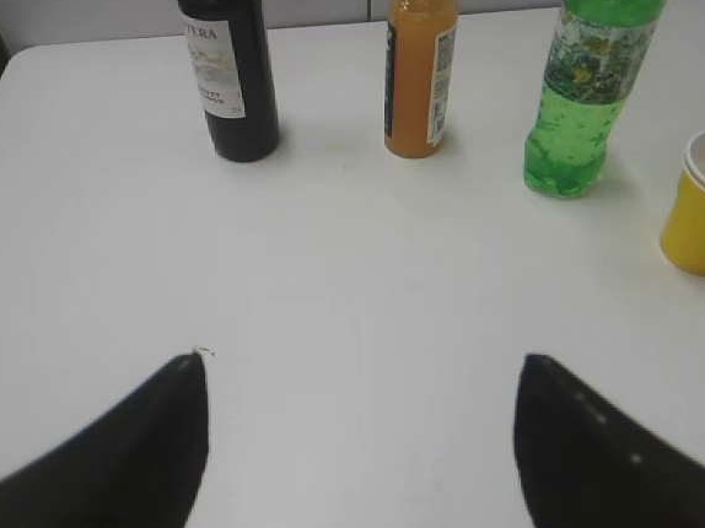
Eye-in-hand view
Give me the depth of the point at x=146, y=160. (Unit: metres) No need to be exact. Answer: 0.51 m
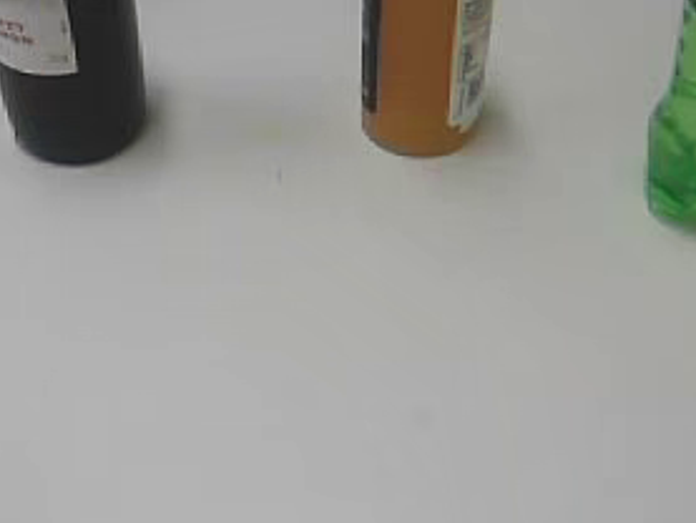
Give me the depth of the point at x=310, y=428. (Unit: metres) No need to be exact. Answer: 0.42 m
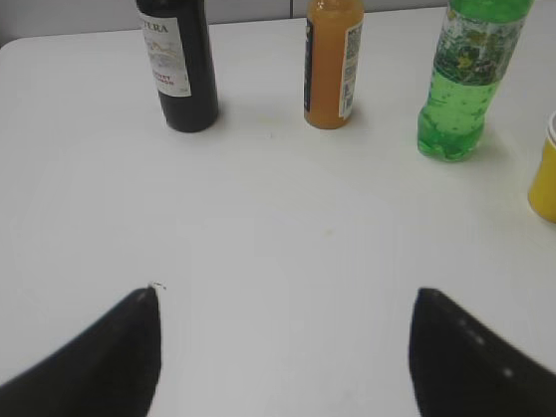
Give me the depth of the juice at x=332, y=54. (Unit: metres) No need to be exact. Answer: 0.44 m
